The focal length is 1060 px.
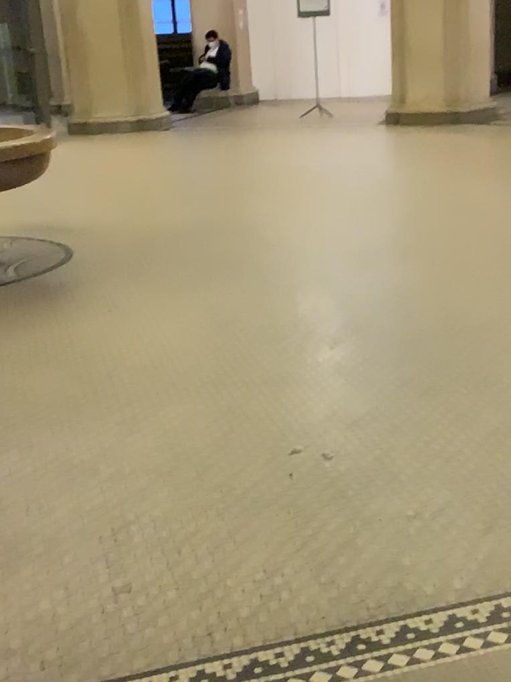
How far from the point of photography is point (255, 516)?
10.4 ft

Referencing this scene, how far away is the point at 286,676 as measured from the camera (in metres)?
2.37

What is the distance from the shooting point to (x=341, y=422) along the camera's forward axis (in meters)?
3.84

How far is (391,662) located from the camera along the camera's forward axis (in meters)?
2.39

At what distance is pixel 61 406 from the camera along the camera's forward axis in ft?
13.8

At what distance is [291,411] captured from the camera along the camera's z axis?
3978mm

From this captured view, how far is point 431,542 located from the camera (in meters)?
2.93

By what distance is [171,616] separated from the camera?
8.72 feet

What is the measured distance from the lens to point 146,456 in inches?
144
